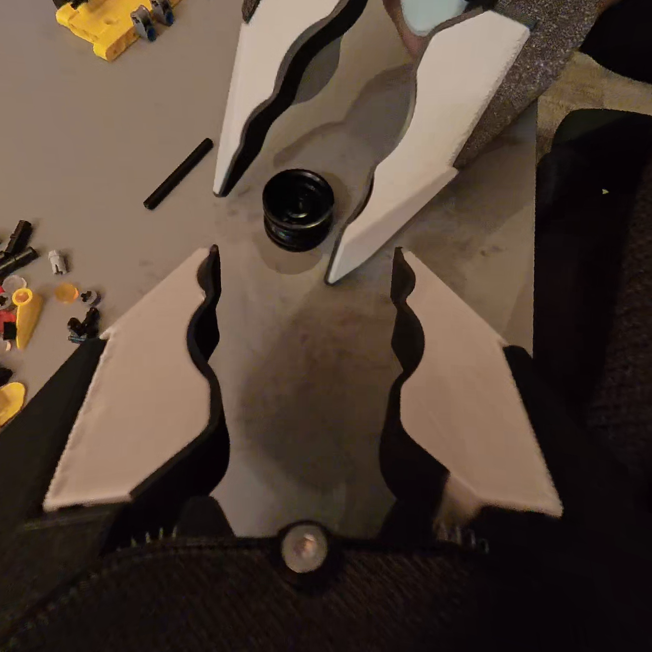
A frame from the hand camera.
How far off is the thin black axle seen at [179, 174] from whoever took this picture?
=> 18.0 centimetres
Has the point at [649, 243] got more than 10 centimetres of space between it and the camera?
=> yes
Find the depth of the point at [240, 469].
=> 15.1 centimetres
